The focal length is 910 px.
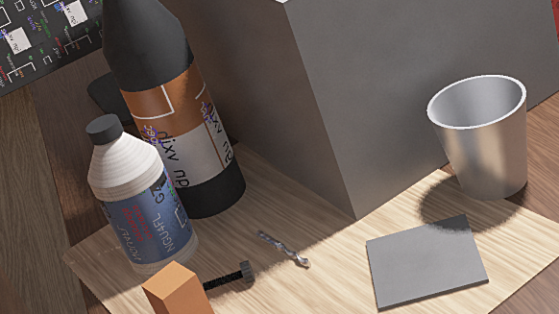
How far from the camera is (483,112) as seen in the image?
31.62 inches

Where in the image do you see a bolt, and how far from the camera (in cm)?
(232,277), 78.7 cm

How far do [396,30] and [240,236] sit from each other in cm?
24.3

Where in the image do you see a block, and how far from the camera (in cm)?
(179, 301), 73.8 cm

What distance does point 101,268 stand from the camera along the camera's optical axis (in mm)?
884

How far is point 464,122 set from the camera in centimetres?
80.6

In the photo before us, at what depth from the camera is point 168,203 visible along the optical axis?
2.698 ft

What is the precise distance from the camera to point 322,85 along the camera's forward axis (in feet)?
2.456

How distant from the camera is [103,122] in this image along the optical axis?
0.798m

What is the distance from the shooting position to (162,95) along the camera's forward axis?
828mm

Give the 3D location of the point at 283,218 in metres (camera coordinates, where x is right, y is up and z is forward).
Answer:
(0.004, -0.058, 0.856)

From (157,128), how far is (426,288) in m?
0.297

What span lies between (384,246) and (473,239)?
7.5cm

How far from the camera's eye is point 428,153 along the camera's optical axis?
83.2cm

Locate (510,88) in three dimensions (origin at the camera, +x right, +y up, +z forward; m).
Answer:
(0.198, 0.058, 0.775)

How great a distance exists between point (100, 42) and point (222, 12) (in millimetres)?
368

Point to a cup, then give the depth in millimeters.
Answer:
(487,146), 739 millimeters
